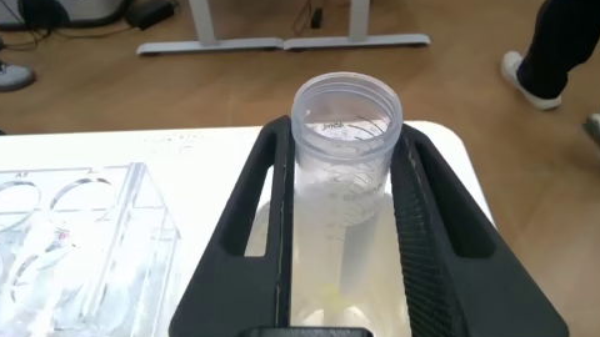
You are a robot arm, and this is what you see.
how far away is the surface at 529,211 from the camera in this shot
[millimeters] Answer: 1089
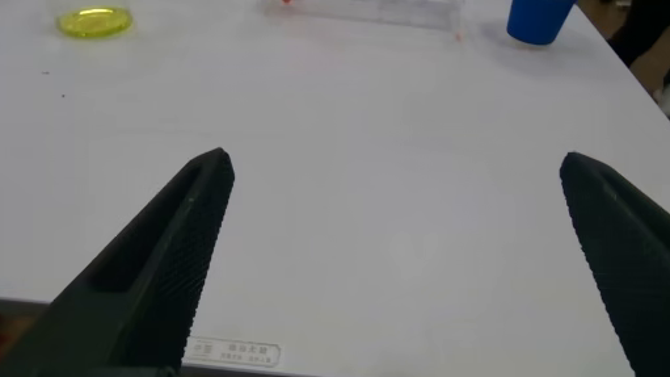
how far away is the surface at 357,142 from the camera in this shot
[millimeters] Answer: 354
